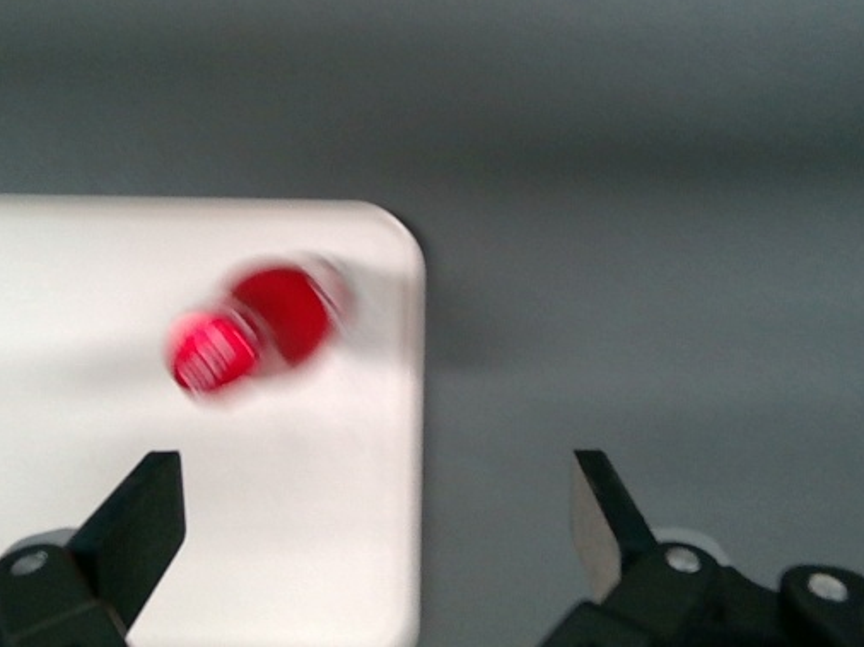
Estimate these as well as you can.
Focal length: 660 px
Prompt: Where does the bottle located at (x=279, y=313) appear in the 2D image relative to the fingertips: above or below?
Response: In the 2D image, the bottle located at (x=279, y=313) is above the fingertips.

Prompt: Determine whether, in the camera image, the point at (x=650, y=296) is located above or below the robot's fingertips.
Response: In the camera image, the point at (x=650, y=296) is above the robot's fingertips.

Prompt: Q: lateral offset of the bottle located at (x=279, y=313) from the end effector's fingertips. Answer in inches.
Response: Close to 1.9 inches left.

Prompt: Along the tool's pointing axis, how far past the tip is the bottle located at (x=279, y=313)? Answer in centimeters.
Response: 13.7 centimeters in the pointing direction.

